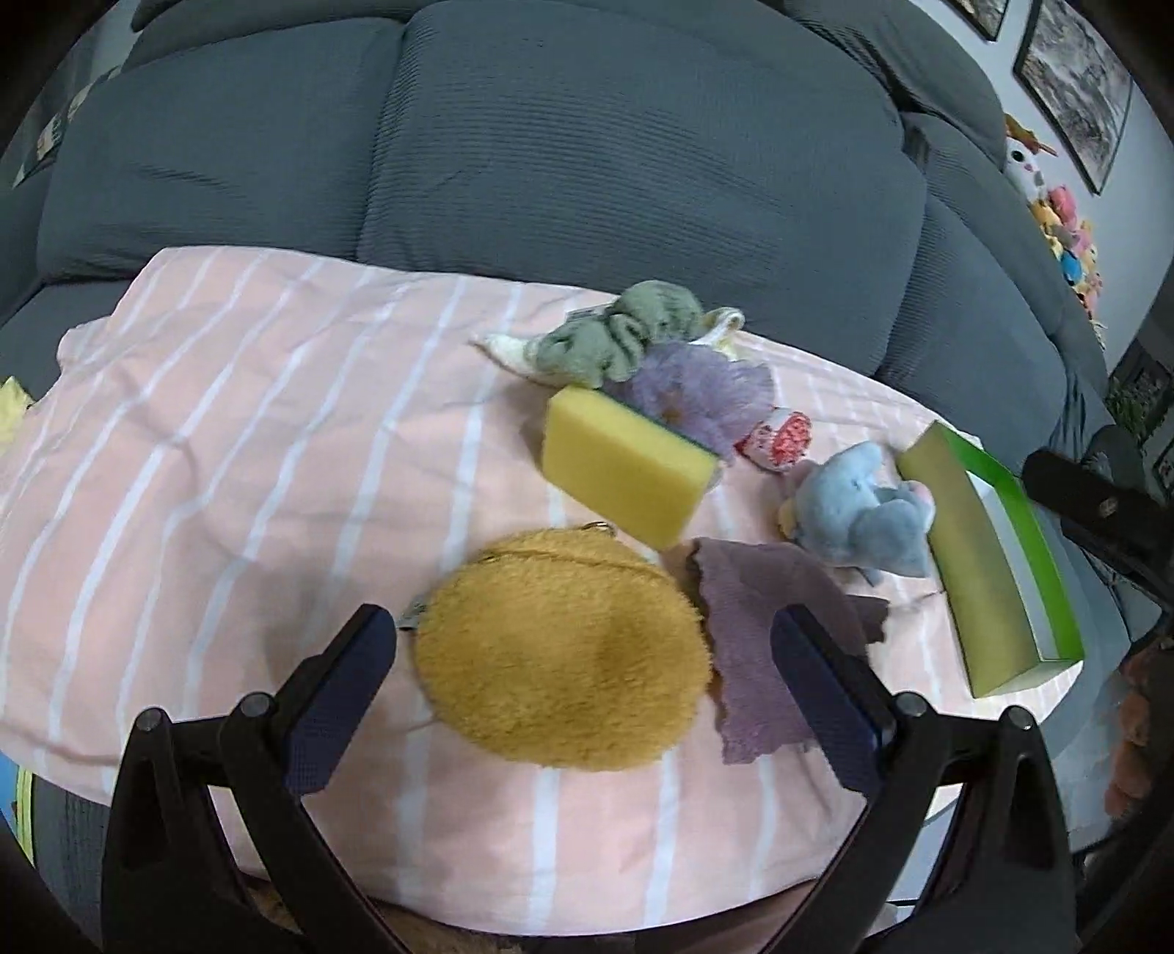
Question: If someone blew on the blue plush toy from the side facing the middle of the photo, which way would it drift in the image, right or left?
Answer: right

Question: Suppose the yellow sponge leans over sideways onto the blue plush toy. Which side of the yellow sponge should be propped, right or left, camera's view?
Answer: right

